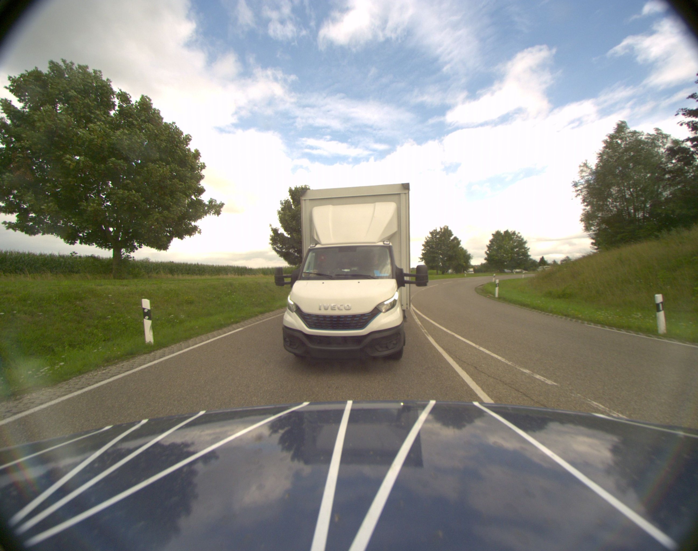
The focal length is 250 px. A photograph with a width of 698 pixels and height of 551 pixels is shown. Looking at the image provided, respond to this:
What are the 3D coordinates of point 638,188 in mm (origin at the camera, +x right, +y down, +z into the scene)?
(20611, -6383, 17503)

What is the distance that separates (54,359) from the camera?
199 inches

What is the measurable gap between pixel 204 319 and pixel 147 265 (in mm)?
21643

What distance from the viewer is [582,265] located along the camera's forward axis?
17101 millimetres

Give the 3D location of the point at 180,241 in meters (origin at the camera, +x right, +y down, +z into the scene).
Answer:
(-10.61, -2.27, 15.26)

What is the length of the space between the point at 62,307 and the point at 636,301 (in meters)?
19.7

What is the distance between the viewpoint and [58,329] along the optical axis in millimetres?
5793

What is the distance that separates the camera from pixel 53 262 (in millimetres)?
18249

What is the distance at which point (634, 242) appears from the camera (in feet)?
61.5

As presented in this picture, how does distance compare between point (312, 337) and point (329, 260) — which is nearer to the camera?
point (312, 337)

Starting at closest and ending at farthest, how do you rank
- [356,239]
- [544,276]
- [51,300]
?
1. [356,239]
2. [51,300]
3. [544,276]

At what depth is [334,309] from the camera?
3.87 m

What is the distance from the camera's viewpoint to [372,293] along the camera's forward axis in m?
4.16

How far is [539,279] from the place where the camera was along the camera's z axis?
2058 cm

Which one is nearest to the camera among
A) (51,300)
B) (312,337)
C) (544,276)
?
(312,337)

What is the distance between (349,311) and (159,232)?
571 inches

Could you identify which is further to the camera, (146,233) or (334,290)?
(146,233)

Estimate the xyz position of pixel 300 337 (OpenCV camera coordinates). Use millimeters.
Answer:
(-730, 870, 3602)

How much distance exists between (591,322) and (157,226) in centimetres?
1910

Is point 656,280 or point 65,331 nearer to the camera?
point 65,331

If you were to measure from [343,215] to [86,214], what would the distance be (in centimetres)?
1466

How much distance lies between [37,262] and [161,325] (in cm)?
1953

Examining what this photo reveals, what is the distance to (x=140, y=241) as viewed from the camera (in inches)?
530
